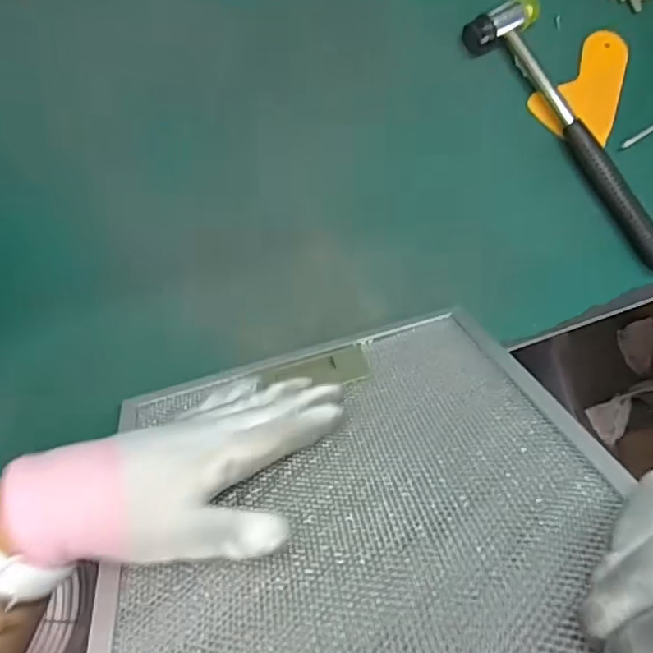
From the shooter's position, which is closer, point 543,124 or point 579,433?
point 579,433

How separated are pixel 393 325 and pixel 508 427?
0.151 m

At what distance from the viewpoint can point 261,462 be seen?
32.7 cm

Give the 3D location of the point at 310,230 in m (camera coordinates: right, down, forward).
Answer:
(-0.012, -0.074, 0.469)

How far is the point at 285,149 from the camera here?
468mm

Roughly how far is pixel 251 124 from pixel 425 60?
14.9cm

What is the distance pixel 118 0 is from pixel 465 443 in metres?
0.426

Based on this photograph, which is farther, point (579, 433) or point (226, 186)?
point (226, 186)

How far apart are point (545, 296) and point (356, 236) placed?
157mm

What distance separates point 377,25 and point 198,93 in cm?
15.4

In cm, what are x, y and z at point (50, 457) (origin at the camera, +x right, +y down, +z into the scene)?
(-13.9, 6.7, 31.0)

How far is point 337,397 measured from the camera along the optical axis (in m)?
0.378

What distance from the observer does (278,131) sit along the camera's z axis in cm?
46.8

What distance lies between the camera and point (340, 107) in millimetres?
471

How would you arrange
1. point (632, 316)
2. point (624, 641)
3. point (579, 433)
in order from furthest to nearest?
point (632, 316) > point (579, 433) > point (624, 641)

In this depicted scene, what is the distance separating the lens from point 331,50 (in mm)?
481

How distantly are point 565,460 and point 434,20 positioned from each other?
378 mm

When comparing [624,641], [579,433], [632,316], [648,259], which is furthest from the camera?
[632,316]

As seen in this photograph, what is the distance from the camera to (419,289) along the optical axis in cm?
46.1

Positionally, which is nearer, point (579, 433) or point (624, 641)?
point (624, 641)

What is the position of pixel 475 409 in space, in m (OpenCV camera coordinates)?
(0.086, 0.048, 0.343)

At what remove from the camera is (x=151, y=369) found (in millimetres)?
442

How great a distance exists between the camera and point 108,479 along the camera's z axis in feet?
0.974
